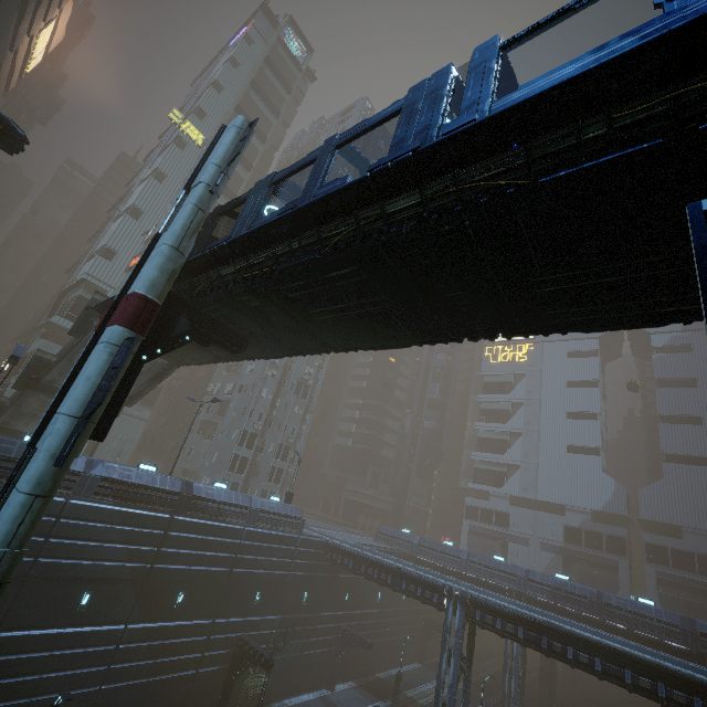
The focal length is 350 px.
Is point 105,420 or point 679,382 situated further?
point 679,382

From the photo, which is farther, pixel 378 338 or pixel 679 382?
pixel 679 382

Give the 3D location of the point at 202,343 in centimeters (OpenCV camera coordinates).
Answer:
(-530, -37, 1242)

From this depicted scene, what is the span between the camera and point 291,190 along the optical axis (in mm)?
12281

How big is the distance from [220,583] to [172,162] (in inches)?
1824

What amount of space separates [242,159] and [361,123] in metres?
47.3

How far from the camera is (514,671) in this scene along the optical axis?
3272 cm

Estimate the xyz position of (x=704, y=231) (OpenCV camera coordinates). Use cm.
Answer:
(241, -84, 243)

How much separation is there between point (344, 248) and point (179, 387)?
2178 inches

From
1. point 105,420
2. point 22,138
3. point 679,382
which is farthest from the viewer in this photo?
point 679,382

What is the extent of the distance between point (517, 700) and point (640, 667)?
1971 centimetres

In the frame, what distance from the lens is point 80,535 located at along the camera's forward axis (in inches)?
755

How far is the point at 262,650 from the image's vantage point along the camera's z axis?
24562 mm

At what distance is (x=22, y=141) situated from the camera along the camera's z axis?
1631 centimetres

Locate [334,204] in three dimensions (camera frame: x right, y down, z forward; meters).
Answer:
(-0.41, -3.18, 7.56)

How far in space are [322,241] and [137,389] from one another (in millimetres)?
20413

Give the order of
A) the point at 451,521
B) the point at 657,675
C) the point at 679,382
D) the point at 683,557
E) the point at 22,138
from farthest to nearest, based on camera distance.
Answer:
1. the point at 451,521
2. the point at 679,382
3. the point at 683,557
4. the point at 657,675
5. the point at 22,138

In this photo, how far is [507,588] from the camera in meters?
38.2

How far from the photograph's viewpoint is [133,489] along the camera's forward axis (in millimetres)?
21672

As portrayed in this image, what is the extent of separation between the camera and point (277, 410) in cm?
4931

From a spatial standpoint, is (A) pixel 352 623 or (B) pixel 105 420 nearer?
(B) pixel 105 420

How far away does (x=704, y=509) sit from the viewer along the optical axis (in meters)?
47.6

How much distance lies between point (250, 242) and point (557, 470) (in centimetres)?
6656
